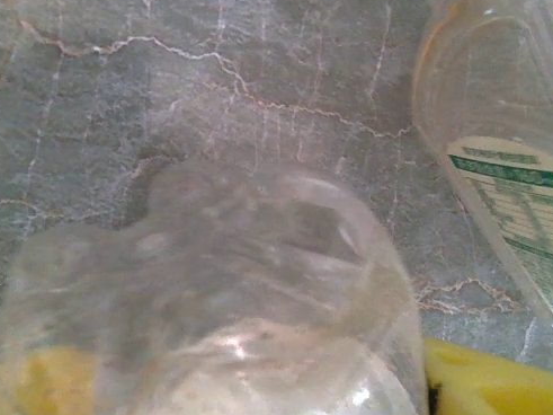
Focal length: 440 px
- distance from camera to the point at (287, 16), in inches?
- Roughly 3.8 in.
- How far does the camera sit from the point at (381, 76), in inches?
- Roughly 4.3 in.
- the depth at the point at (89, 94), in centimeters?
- Roughly 8.4 cm.
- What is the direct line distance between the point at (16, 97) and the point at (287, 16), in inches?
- Roughly 2.3 in.
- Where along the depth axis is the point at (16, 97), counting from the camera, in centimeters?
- Roughly 7.8 cm.
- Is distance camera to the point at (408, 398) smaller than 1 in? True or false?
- False.
